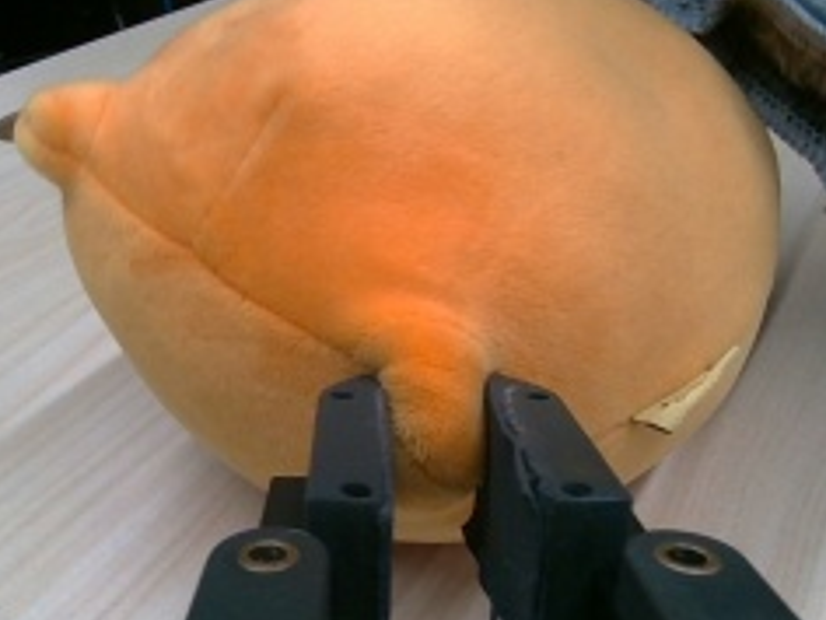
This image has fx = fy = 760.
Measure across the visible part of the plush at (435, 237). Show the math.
Physical size ≈ 11.6 cm
Edge pixels: (146, 375), (740, 93)
Size in the image = √((740 - 146)² + (375 - 93)²) = 658 px
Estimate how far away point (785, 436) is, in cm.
18.4
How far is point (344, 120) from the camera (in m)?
0.098
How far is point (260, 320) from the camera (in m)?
0.106
